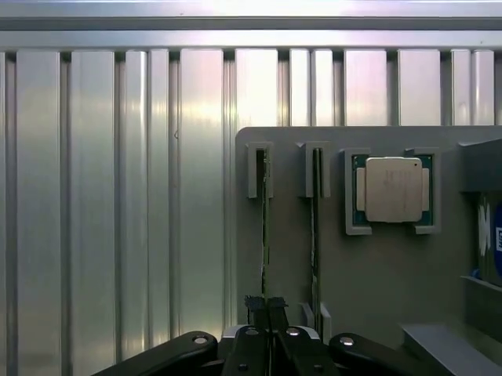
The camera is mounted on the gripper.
**Question:** Before I pick it up, is the square silver processor wider than 2 cm? (Y/N)
**Answer:** Y

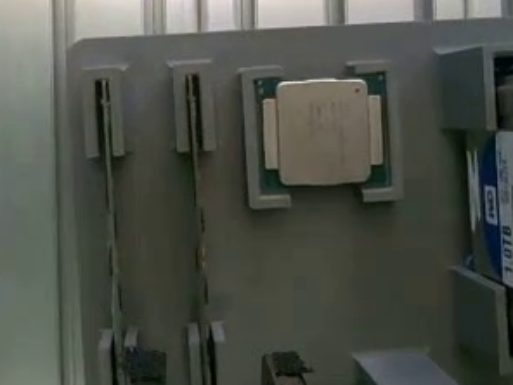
**Question:** Before I pick it up, is the square silver processor chip wider than 8 cm? (Y/N)
**Answer:** N

